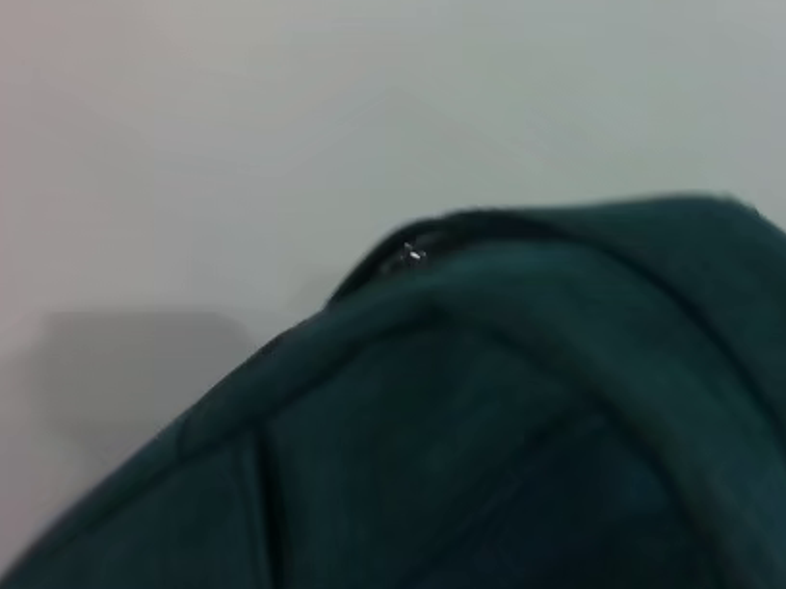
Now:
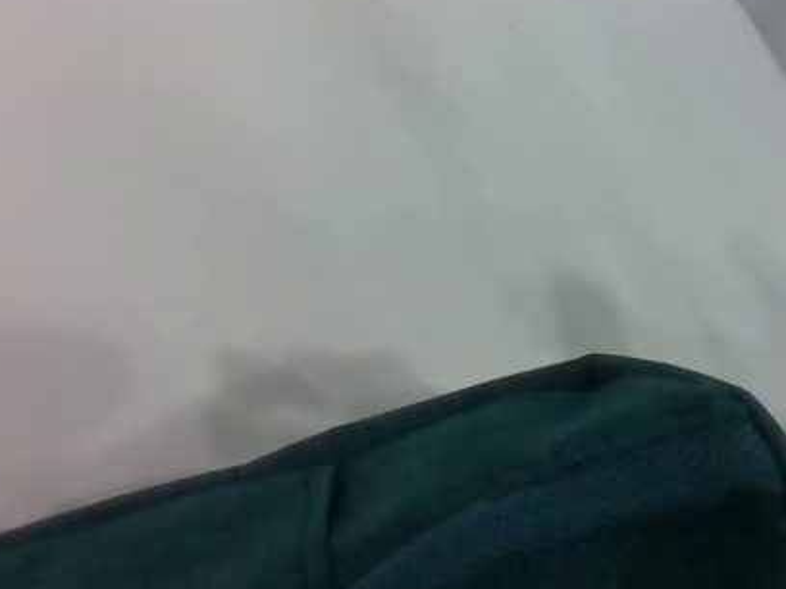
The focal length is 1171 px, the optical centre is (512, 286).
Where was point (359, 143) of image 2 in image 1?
[695, 161]
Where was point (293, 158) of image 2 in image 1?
[638, 176]
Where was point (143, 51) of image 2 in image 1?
[511, 78]
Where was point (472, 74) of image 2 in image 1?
out of view
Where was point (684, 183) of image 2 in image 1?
out of view
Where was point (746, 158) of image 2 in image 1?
out of view
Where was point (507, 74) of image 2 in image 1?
out of view
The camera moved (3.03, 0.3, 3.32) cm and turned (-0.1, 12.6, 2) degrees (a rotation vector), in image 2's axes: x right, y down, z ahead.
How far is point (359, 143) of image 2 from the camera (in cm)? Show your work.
Same point in image 1: (695, 161)
Lens distortion: small
Corrected for the turn = (695, 161) rotated by (0.1, -12.6, -2) degrees = (432, 158)
Shift in x = 432 - 359 = 73 px
Pixels from centre = 432 - 512 = -80 px
Depth = (focal length * move right - pixels from centre * move ahead) / shift = (1171 * 3.03 - (-80) * 3.32) / 73 = (3548.13 - (-265.6)) / 73 = 3813.73 / 73 = 52.2 cm
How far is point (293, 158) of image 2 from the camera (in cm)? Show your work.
Same point in image 1: (638, 176)
Lens distortion: small
Corrected for the turn = (638, 176) rotated by (0.1, -12.6, -2) degrees = (376, 174)
Shift in x = 376 - 293 = 83 px
Pixels from centre = 376 - 512 = -136 px
Depth = (focal length * move right - pixels from centre * move ahead) / shift = (1171 * 3.03 - (-136) * 3.32) / 83 = (3548.13 - (-451.52)) / 83 = 3999.65 / 83 = 48.2 cm
